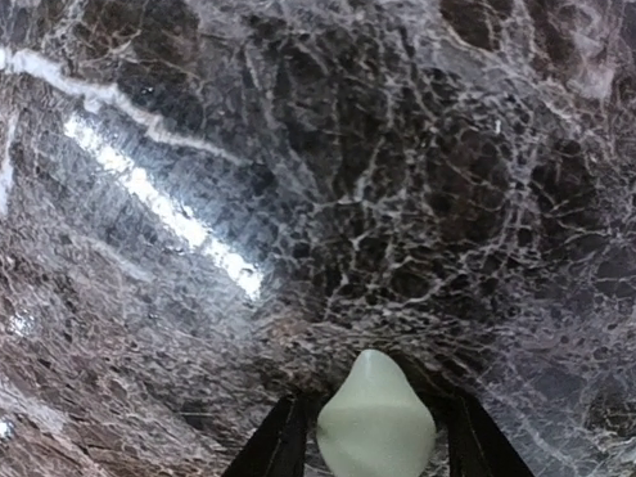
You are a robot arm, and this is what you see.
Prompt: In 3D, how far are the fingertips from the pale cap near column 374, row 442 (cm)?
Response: Close to 1.2 centimeters.

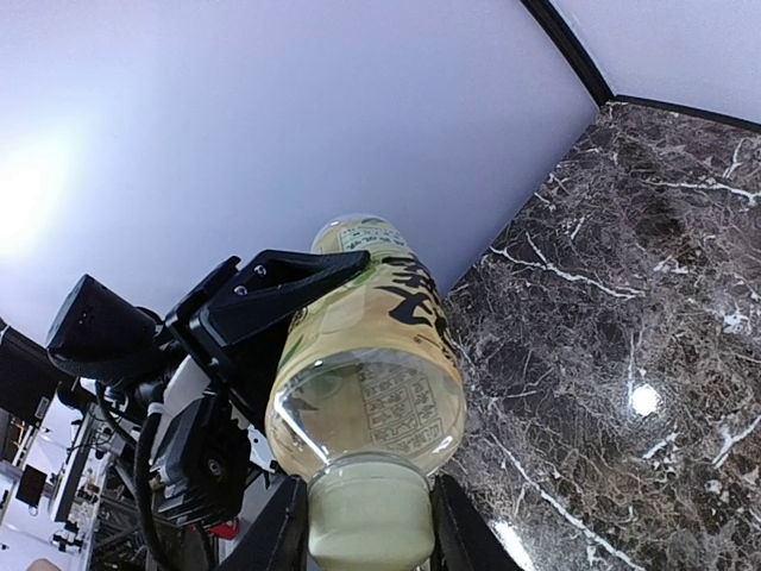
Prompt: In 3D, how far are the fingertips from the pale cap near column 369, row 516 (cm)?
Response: Close to 1.4 centimeters.

